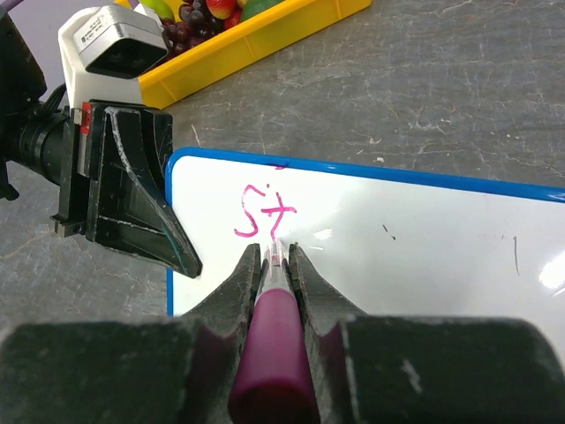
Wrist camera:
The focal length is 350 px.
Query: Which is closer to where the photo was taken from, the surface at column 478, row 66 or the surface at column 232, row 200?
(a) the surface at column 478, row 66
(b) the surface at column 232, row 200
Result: (b)
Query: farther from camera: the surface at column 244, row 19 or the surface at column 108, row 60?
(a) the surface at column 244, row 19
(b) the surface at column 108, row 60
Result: (a)
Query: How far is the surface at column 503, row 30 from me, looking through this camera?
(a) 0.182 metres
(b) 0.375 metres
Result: (b)
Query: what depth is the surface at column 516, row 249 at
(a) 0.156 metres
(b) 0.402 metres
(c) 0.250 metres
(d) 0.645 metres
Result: (a)
